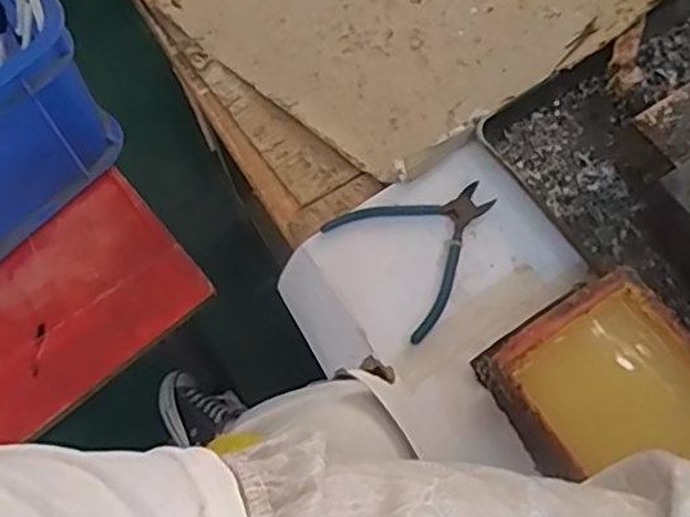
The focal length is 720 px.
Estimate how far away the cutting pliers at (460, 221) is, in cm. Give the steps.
Edges: (320, 230), (495, 201)
Real span across the view ≈ 15.1 cm
Span in the image = √((495 - 320)² + (230 - 201)²) = 177 px
Depth = focal length × real span / span in the image = 720 × 15.1 / 177 = 61.4 cm
